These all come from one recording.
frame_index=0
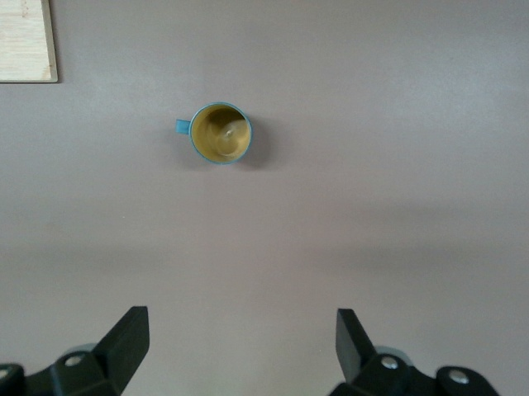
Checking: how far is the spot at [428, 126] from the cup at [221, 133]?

approx. 33.2 cm

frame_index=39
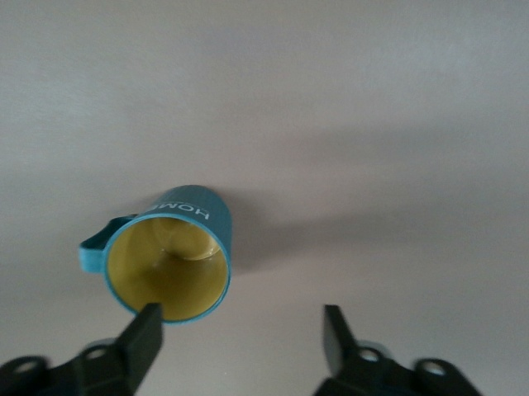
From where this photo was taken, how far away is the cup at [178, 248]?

approx. 30.8 cm

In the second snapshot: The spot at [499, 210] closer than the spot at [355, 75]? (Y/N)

N

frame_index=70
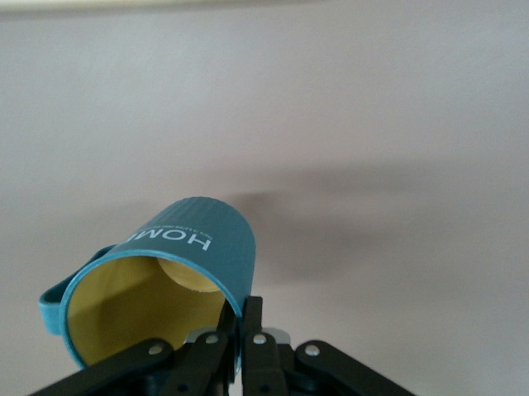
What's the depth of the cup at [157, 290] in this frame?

approx. 21.5 cm

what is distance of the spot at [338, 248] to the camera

approx. 35.0 cm

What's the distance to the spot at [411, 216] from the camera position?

approx. 34.4 cm

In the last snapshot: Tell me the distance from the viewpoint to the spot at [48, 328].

approx. 15.5 cm

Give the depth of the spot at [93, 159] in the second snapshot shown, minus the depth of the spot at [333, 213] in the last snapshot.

-5.9 cm

